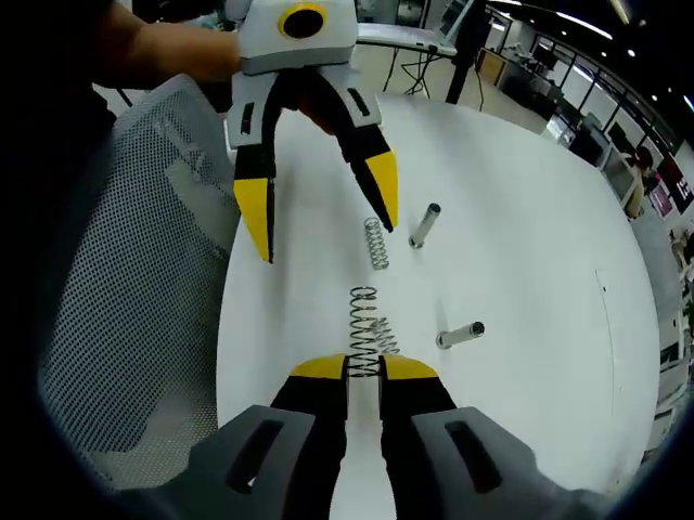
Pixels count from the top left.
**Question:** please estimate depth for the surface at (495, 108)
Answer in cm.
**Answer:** About 238.4 cm from the camera.

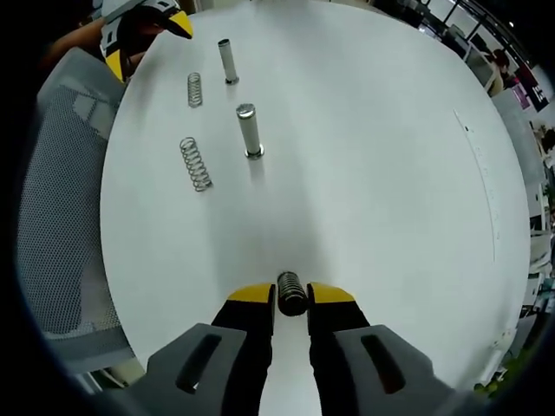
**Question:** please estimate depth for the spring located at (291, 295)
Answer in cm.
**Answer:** About 9.5 cm from the camera.

